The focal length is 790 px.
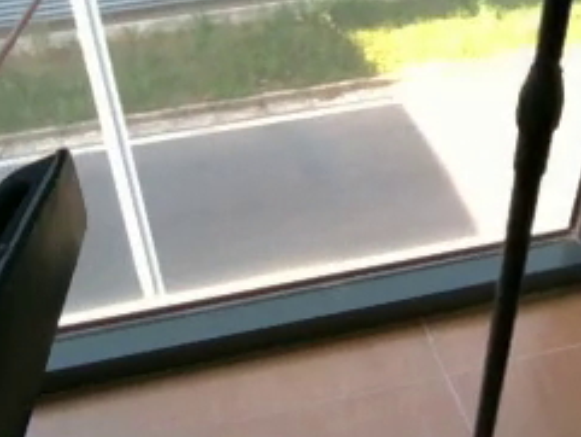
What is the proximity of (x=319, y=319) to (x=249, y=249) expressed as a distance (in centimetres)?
21.8

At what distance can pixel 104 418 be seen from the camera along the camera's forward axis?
4.316 ft

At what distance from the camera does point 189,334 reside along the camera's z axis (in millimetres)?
1412

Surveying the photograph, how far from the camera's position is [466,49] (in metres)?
1.339

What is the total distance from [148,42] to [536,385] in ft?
2.767

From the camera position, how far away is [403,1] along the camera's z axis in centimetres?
125.8

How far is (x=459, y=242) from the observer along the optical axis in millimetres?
1619

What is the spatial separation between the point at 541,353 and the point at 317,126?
55.6cm

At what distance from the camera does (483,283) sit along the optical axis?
1.480 metres

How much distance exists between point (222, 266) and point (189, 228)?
0.121m

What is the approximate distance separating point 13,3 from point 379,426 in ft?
2.809

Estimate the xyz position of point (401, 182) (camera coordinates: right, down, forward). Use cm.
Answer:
(21.2, -6.9, 150.4)

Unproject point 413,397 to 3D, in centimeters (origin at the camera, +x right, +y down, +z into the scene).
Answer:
(20.5, 29.7, 130.6)

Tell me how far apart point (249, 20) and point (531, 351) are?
2.423 feet

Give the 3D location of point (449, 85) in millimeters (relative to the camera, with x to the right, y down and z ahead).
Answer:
(282, -235, 1383)

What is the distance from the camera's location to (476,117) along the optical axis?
1.437m

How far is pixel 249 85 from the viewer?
4.307 feet

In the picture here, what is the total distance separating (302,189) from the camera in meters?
1.475
